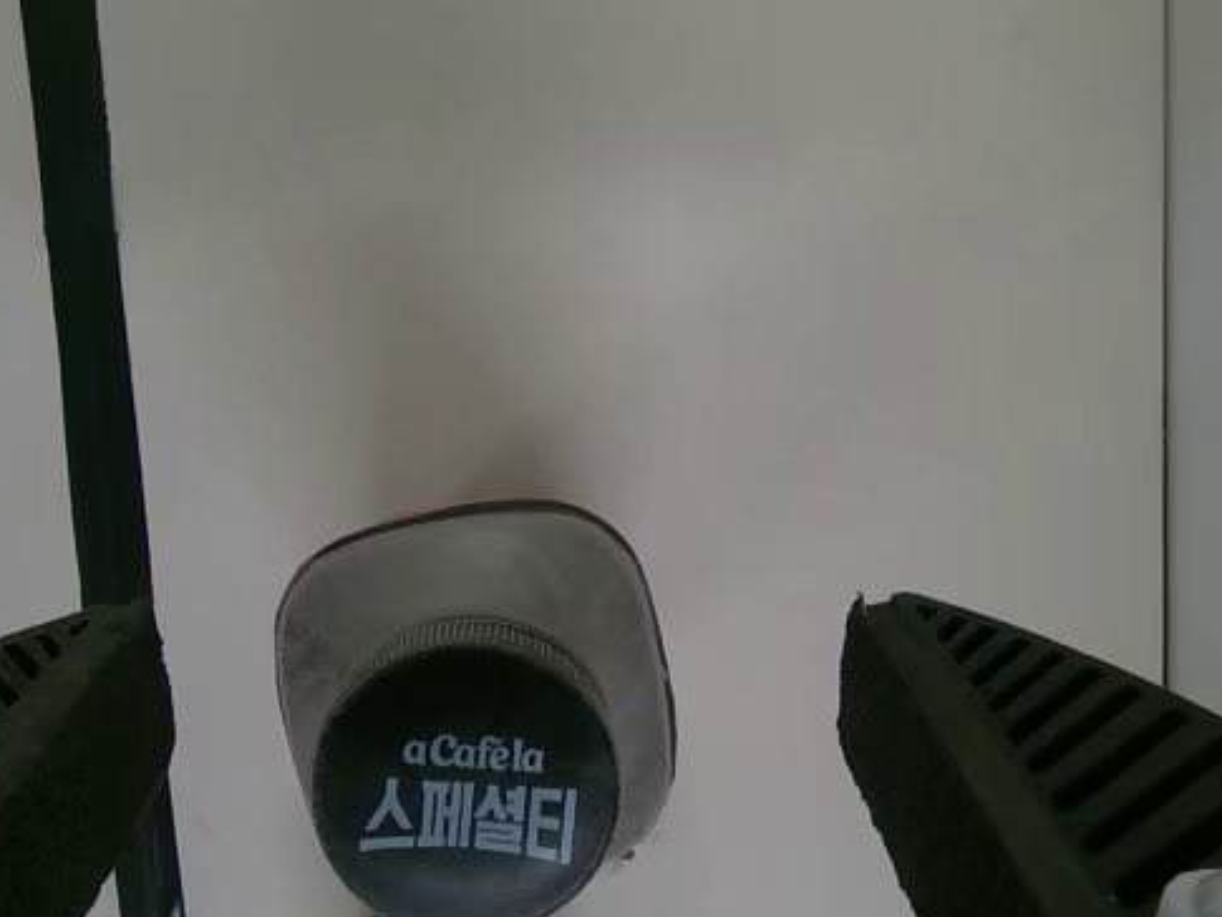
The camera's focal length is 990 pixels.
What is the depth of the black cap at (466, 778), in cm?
12.3
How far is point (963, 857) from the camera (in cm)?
8.2
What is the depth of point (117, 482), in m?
0.28
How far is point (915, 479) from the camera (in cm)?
29.2
